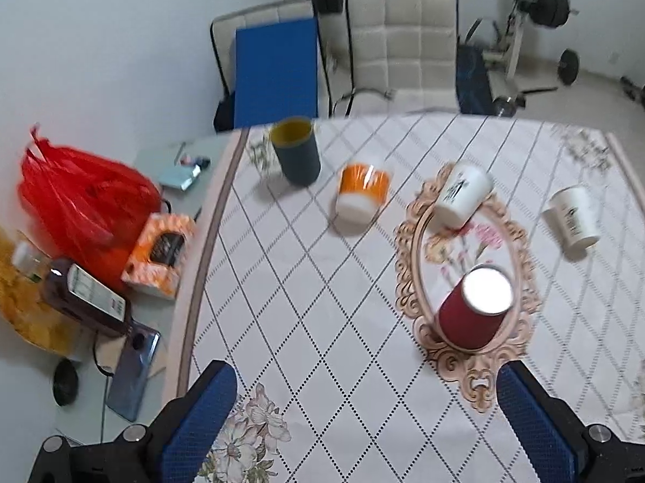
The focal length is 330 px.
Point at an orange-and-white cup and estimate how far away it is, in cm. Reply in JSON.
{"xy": [363, 188], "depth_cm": 48.3}
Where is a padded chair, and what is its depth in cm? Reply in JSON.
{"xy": [401, 45], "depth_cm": 105.6}
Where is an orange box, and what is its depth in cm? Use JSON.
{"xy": [159, 253], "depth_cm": 47.1}
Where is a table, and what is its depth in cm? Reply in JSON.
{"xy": [341, 359], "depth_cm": 43.5}
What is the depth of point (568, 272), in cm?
46.6
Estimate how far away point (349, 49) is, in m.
1.081
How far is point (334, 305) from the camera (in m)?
0.472
